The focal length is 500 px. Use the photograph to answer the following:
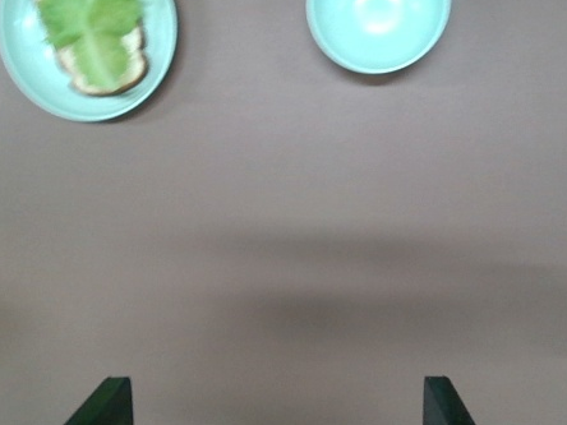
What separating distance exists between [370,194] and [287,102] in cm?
13.8

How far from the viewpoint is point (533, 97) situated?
51.0cm

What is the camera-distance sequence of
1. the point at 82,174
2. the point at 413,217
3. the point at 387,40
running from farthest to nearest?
the point at 82,174 > the point at 413,217 > the point at 387,40

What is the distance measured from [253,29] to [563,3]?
32.8 cm

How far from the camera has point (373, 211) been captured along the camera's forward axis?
1.813 feet

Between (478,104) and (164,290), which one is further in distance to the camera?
(164,290)

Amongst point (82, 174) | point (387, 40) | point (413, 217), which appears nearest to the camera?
point (387, 40)

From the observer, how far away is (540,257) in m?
0.535

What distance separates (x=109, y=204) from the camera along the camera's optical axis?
596 millimetres

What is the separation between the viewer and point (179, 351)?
2.011 ft

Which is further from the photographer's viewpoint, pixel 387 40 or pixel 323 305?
pixel 323 305

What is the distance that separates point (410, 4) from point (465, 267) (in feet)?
0.956

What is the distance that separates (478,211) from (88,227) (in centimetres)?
45.3

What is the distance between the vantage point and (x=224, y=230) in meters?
0.581

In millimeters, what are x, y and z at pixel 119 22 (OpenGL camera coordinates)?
(-177, 206, -538)

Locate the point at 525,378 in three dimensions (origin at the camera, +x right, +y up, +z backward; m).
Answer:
(0.280, -0.192, -0.558)

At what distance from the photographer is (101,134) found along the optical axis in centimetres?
58.4

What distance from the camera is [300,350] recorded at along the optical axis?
59.1 cm

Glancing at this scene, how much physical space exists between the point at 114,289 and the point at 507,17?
1.781 feet

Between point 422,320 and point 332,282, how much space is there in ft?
0.367

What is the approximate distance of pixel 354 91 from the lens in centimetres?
53.5

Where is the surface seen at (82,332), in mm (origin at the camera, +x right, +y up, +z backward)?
(-248, -148, -628)

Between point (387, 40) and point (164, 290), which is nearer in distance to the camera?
point (387, 40)
